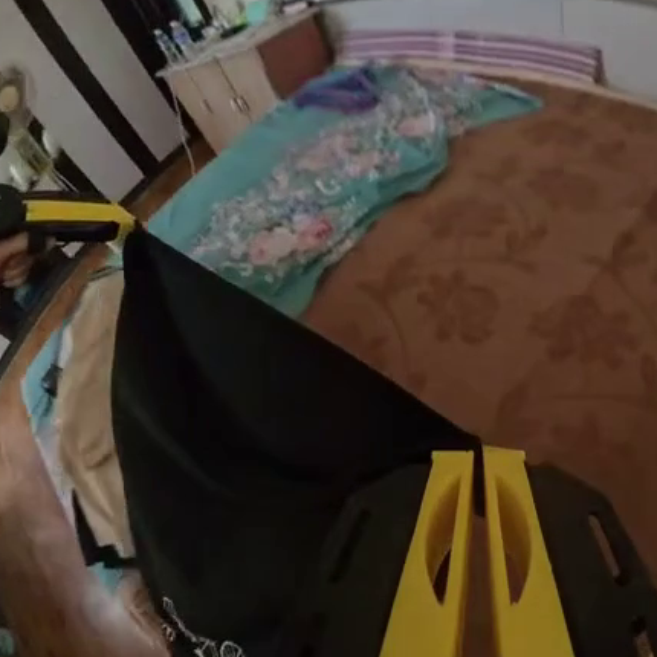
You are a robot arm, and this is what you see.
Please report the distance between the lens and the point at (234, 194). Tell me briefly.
Depth: 2.62 metres.

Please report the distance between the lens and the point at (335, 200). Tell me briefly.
Depth: 2.10 metres.

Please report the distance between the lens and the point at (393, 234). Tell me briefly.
Depth: 1.78 metres.

